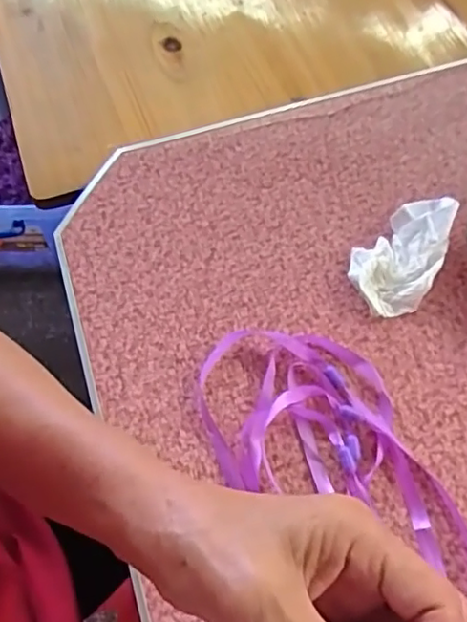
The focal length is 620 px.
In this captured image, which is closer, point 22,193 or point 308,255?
point 308,255

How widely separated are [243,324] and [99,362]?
105 mm

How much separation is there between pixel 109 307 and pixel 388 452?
21.8cm

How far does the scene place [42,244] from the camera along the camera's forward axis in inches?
46.68

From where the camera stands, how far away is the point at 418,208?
46.6 centimetres

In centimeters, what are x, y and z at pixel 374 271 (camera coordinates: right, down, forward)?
(10.3, -2.9, 45.0)

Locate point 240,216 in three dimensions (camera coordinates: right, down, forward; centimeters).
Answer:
(0.5, -7.6, 48.7)

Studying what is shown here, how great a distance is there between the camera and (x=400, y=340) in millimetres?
441

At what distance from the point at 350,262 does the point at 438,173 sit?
11.9cm

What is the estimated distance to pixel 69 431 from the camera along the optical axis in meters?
0.302

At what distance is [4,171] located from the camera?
1.277m

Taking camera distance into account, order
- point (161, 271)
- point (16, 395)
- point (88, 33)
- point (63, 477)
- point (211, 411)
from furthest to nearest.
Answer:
point (88, 33), point (161, 271), point (211, 411), point (16, 395), point (63, 477)

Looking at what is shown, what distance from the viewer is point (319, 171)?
0.505 m

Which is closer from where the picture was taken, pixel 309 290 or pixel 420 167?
pixel 309 290

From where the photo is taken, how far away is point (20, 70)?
63.0cm

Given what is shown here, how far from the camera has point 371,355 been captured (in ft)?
1.432

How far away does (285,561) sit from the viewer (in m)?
0.232

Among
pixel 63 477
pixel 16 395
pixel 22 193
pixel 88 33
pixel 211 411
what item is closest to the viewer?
pixel 63 477

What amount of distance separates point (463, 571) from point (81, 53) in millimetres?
587

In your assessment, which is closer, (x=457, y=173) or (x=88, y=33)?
(x=457, y=173)

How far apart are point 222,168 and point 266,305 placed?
0.427 ft

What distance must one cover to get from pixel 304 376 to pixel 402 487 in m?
0.092

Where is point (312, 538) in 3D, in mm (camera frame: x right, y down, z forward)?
(29, 84, 236)
